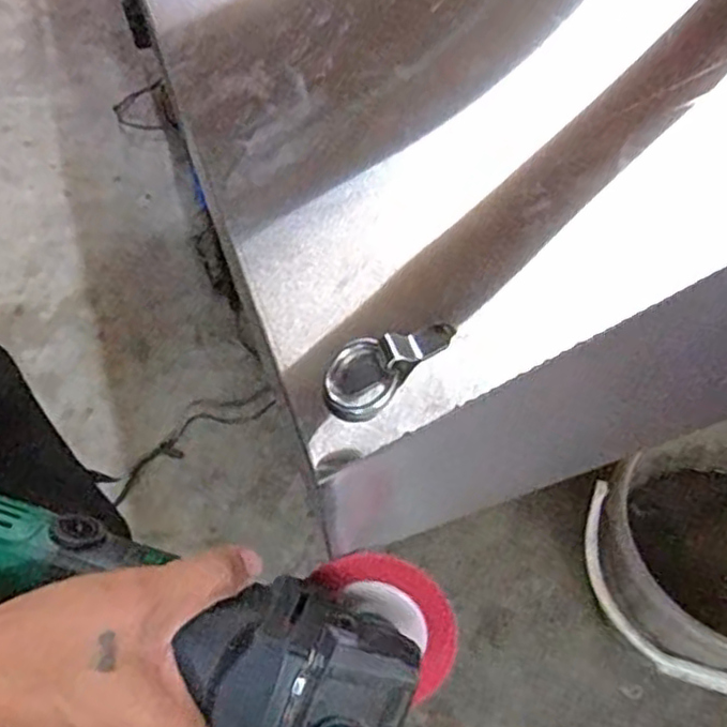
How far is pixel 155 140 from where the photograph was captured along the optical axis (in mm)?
1678

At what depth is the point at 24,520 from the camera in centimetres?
35.2

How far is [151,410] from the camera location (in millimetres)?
1305

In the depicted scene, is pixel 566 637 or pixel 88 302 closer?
pixel 566 637

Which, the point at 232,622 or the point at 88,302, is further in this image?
the point at 88,302

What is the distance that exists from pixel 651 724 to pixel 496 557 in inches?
11.89

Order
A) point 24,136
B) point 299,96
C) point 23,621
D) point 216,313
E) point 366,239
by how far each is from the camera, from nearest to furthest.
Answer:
point 23,621 < point 299,96 < point 366,239 < point 216,313 < point 24,136

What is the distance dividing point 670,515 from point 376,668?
2.668ft

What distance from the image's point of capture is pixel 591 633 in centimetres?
106.3

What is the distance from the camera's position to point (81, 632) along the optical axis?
30.4 cm

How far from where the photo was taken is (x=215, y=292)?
1.452m

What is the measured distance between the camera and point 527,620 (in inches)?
42.68

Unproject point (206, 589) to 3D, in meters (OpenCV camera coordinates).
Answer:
(-0.069, 0.098, 0.328)

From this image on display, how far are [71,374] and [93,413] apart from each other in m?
0.100

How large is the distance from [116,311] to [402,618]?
1204 millimetres

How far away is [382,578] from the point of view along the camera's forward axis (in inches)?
15.72

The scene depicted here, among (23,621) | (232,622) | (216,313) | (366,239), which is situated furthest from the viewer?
(216,313)

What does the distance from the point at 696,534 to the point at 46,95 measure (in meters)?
1.673

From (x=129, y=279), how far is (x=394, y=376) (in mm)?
1283

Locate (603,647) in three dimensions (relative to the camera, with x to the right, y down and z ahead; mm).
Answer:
(341, 403, 1052)

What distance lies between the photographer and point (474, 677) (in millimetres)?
1049

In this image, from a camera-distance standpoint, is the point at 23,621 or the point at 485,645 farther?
the point at 485,645

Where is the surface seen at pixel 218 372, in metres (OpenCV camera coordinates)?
(-0.259, 0.015, 1.352)
